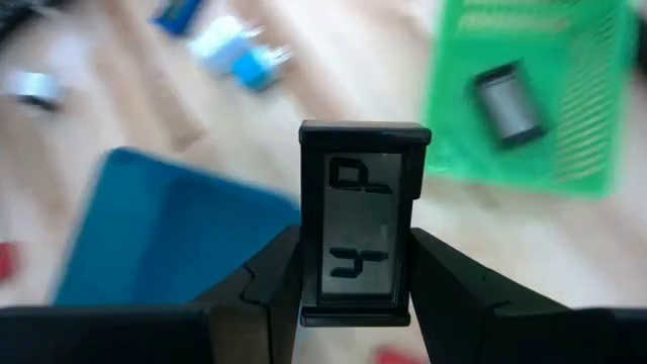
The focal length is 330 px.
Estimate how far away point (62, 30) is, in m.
0.415
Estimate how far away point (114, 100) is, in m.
0.371
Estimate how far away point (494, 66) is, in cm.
27.0
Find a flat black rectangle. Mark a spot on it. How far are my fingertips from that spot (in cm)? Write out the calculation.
Where the fingertips would meet: at (355, 239), depth ~ 10.9 cm
Flat black rectangle: at (365, 240), depth ~ 9.5 cm
Forward = object depth - fingertip depth = 9.5 - 10.9 = -1.4 cm
Right of the fingertips ~ 0.2 cm
Down from the fingertips ~ -0.2 cm
Total distance = sqrt(forward**2 + right**2 + down**2) = sqrt((-1.4)**2 + 0.2**2 + (-0.2)**2) = 1.4 cm
